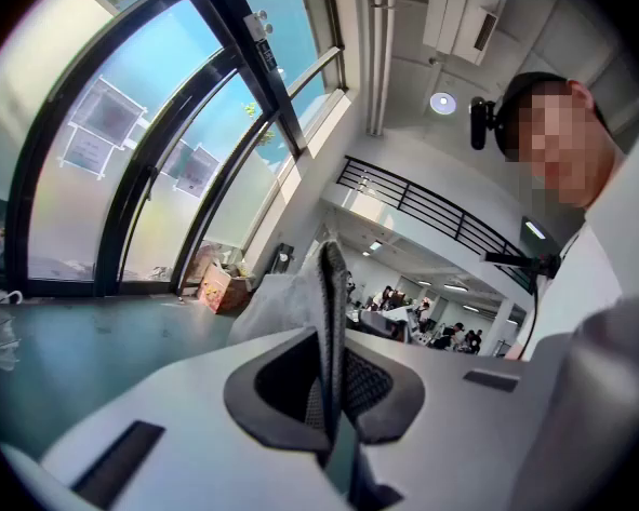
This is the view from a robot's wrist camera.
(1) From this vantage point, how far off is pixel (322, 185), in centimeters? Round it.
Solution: 315 centimeters
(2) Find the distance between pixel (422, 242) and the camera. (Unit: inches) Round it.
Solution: 119 inches
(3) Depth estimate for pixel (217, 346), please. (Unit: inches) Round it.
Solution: 50 inches
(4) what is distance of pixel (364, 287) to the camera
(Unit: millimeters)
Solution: 6584 millimeters
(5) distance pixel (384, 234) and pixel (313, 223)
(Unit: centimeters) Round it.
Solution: 184 centimeters
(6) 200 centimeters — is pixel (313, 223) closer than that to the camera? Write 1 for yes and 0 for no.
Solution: 0
